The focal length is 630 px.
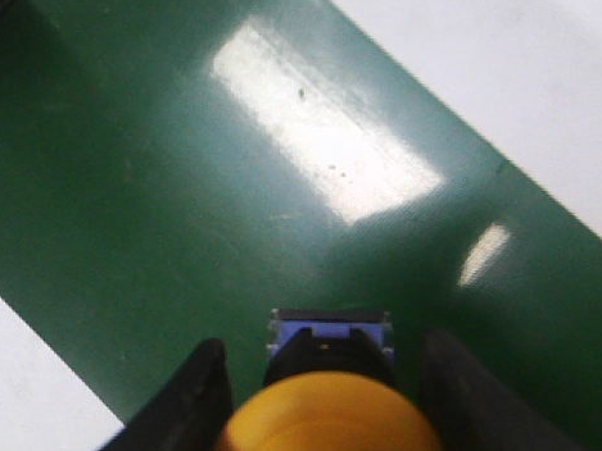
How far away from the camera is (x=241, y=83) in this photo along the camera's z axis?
0.211 meters

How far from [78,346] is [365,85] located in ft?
0.429

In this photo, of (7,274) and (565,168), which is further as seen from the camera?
(565,168)

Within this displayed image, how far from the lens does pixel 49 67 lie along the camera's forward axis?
0.224m

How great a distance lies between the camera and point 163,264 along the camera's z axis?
0.705 feet

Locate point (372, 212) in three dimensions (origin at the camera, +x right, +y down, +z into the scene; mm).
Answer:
(23, -4, 202)

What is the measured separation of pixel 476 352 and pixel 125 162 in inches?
5.19

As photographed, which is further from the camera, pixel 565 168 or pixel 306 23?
pixel 565 168

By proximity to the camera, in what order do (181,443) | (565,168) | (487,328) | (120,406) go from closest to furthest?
(181,443) → (487,328) → (120,406) → (565,168)

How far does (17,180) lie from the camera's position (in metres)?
0.225

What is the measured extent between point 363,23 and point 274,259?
0.409 feet

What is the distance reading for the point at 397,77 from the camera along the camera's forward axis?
0.201m

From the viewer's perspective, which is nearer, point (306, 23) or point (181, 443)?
point (181, 443)

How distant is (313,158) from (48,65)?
0.328 ft

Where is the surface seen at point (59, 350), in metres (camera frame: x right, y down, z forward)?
(-0.083, 0.043, 0.221)

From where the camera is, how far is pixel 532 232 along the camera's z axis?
193 mm

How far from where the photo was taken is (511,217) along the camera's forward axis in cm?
19.4

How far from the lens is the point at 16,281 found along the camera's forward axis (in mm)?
225

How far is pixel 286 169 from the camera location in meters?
0.208

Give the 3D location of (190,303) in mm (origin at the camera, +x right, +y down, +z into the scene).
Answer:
(-37, 26, 213)

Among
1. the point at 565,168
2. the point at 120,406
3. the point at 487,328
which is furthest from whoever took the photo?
the point at 565,168

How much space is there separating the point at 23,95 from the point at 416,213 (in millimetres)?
143

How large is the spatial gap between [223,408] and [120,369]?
122 millimetres
